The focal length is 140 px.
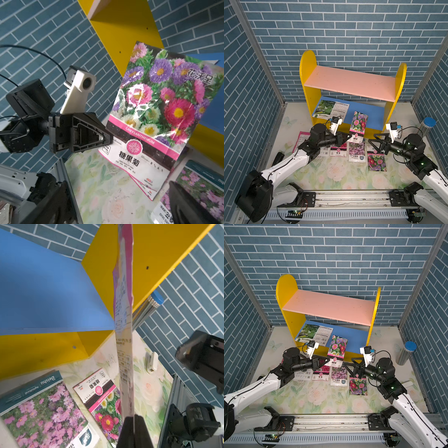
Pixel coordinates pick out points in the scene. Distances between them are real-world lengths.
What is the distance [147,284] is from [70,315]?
15.6cm

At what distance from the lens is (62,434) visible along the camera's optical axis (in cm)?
26.7

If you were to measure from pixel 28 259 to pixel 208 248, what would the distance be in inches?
23.48

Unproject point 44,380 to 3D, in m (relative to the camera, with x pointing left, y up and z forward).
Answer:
(0.136, -0.087, 0.306)

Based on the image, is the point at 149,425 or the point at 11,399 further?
the point at 149,425

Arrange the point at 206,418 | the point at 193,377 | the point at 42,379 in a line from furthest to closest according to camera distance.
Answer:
the point at 193,377, the point at 206,418, the point at 42,379

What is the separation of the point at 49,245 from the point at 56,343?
40.8 cm

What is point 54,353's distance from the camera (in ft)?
1.148

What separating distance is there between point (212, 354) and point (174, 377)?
1.745ft

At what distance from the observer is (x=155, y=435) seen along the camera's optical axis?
388 mm

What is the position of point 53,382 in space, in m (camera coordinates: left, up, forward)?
(0.122, -0.094, 0.315)

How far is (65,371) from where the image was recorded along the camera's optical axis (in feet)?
1.150

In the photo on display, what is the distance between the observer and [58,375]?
0.328m

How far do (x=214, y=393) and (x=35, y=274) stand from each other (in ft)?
2.696

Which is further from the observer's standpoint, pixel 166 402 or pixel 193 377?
pixel 193 377

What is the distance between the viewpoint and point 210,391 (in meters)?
0.617

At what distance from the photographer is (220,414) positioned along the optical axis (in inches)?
13.29

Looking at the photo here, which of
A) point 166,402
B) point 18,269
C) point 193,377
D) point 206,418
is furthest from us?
point 193,377

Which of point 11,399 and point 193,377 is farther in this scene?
point 193,377

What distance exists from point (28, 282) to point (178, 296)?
22.37 inches

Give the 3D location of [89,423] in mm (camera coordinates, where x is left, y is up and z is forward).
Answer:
(47, -183, 310)

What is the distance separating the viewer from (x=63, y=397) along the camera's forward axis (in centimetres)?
30.5

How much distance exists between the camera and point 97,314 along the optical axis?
11.96 inches
